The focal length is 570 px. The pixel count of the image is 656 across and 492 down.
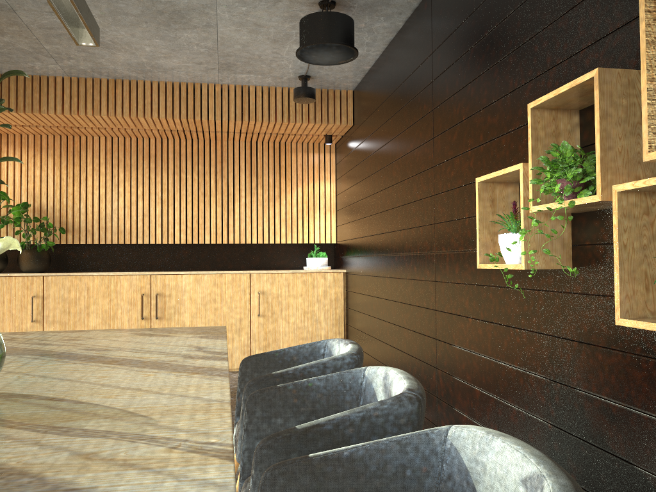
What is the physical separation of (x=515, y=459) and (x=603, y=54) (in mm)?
1881

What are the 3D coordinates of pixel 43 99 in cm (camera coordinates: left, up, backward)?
(318, 164, -637)

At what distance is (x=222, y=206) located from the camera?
315 inches

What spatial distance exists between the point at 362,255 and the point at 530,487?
5.43 m

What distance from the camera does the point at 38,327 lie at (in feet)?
22.2

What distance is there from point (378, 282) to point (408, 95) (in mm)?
1944

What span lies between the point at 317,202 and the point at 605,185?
610cm

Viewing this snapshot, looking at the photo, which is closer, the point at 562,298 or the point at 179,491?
the point at 179,491

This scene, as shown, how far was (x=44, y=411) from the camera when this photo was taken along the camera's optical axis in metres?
1.71

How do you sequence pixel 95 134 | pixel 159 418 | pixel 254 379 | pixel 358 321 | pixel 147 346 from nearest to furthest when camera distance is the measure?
pixel 159 418 → pixel 254 379 → pixel 147 346 → pixel 358 321 → pixel 95 134

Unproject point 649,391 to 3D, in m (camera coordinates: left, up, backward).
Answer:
(-1.23, -0.55, -2.16)

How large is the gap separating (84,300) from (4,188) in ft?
6.22

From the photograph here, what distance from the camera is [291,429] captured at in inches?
70.7

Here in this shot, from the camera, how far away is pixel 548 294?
2.83 meters

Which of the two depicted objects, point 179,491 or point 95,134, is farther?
point 95,134

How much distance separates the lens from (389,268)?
5518mm

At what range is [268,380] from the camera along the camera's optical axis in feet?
8.71

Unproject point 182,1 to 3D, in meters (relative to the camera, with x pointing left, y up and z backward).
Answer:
(1.18, 1.98, -4.61)

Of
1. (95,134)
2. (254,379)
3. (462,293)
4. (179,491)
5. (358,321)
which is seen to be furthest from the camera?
(95,134)

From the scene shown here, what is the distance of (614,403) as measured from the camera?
2358 millimetres

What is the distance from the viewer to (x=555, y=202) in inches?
92.6

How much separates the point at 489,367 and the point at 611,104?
73.3 inches
